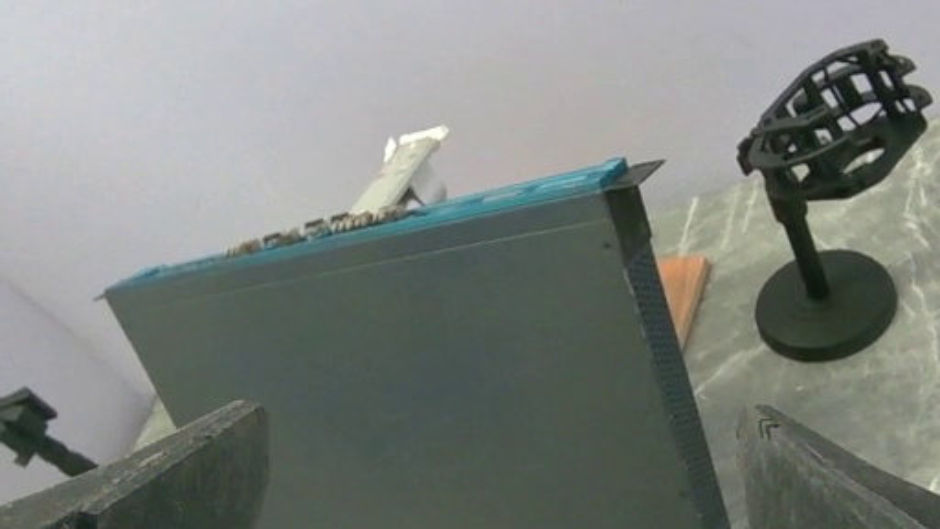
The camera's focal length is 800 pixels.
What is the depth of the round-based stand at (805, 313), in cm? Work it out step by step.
Real span ~ 10.8 cm
Endpoints: (758, 329), (892, 284)
Span in pixels = sqrt((892 - 758)**2 + (329 - 284)**2) = 141 px
Distance = focal length * real span / span in pixels = 800 * 10.8 / 141 = 61.3 cm
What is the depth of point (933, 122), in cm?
73.3
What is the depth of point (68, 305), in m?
1.034
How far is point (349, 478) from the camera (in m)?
0.591
